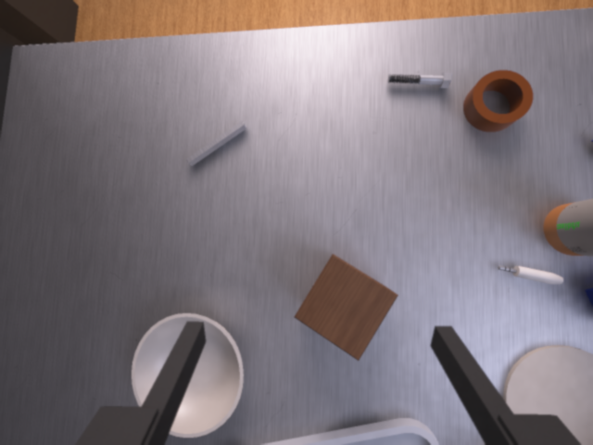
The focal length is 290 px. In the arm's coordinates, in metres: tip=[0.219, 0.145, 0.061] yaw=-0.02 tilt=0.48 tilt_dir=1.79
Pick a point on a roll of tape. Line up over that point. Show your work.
Roll of tape: at (504, 86)
Spot straight below the gripper: (324, 299)
Gap right in the image ≈ 0.157 m
Gap up in the image ≈ 0.183 m
Image right, in the arm's axes = (cos(yaw), sin(yaw)) = (cos(-0.02), sin(-0.02)) = (1.000, -0.020)
Image up, in the arm's axes = (-sin(yaw), cos(yaw)) = (0.020, 1.000)
Move = gap right · image right + gap up · image up = 0.157 · (1.000, -0.020) + 0.183 · (0.020, 1.000) = (0.161, 0.180) m
Target = tip + move = (0.219, 0.145) + (0.161, 0.180) = (0.380, 0.325) m
Length of the move = √(0.161² + 0.180²) = 0.241 m
Lined up to begin with (within 0.02 m)? 0.241 ≥ 0.02, so no
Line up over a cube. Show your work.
Cube: at (346, 306)
Spot straight below the gripper: (324, 299)
Gap right in the image ≈ 0.016 m
Gap up in the image ≈ -0.005 m
Image right, in the arm's axes = (cos(yaw), sin(yaw)) = (cos(-0.02), sin(-0.02)) = (1.000, -0.020)
Image up, in the arm's axes = (-sin(yaw), cos(yaw)) = (0.020, 1.000)
Move = gap right · image right + gap up · image up = 0.016 · (1.000, -0.020) + (-0.005) · (0.020, 1.000) = (0.016, -0.005) m
Target = tip + move = (0.219, 0.145) + (0.016, -0.005) = (0.235, 0.140) m
Length of the move = √(0.016² + (-0.005)²) = 0.017 m
Lined up to begin with (within 0.02 m)? 0.017 < 0.02, so yes
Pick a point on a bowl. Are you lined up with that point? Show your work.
Bowl: at (207, 382)
Spot straight below the gripper: (324, 299)
Gap right in the image ≈ -0.111 m
Gap up in the image ≈ -0.088 m
Image right, in the arm's axes = (cos(yaw), sin(yaw)) = (cos(-0.02), sin(-0.02)) = (1.000, -0.020)
Image up, in the arm's axes = (-sin(yaw), cos(yaw)) = (0.020, 1.000)
Move = gap right · image right + gap up · image up = -0.111 · (1.000, -0.020) + (-0.088) · (0.020, 1.000) = (-0.113, -0.086) m
Target = tip + move = (0.219, 0.145) + (-0.113, -0.086) = (0.106, 0.059) m
Length of the move = √((-0.113)² + (-0.086)²) = 0.142 m
Lined up (within 0.02 m)? 0.142 ≥ 0.02, so no
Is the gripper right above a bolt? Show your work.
Bolt: at (422, 79)
Spot straight below the gripper: (324, 299)
Gap right in the image ≈ 0.089 m
Gap up in the image ≈ 0.195 m
Image right, in the arm's axes = (cos(yaw), sin(yaw)) = (cos(-0.02), sin(-0.02)) = (1.000, -0.020)
Image up, in the arm's axes = (-sin(yaw), cos(yaw)) = (0.020, 1.000)
Move = gap right · image right + gap up · image up = 0.089 · (1.000, -0.020) + 0.195 · (0.020, 1.000) = (0.093, 0.193) m
Target = tip + move = (0.219, 0.145) + (0.093, 0.193) = (0.312, 0.338) m
Length of the move = √(0.093² + 0.193²) = 0.214 m
Lined up (within 0.02 m)? 0.214 ≥ 0.02, so no
